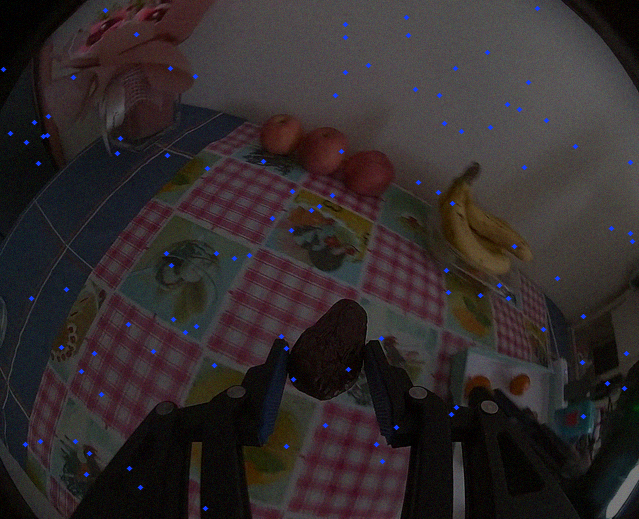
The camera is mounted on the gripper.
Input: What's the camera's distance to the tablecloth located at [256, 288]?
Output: 24.3 cm, roughly.
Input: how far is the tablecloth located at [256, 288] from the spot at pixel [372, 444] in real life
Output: Close to 19.9 cm.
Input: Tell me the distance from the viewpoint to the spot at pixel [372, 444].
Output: Somewhere near 20.1 cm.
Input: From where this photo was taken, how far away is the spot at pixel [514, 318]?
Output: About 35.6 cm.
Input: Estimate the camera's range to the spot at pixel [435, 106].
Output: 28.3 cm or so.
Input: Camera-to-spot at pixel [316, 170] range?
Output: Somewhere near 34.3 cm.
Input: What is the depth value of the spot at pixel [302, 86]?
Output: It's roughly 31.8 cm from the lens.
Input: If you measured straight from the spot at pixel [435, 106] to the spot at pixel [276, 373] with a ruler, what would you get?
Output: That's roughly 41.4 cm.
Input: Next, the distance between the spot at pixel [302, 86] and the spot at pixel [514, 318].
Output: I'd say 56.4 cm.
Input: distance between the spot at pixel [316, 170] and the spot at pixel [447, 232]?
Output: Roughly 21.0 cm.
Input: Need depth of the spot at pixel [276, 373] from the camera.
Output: About 8.9 cm from the camera.
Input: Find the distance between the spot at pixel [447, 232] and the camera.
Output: I'd estimate 29.4 cm.
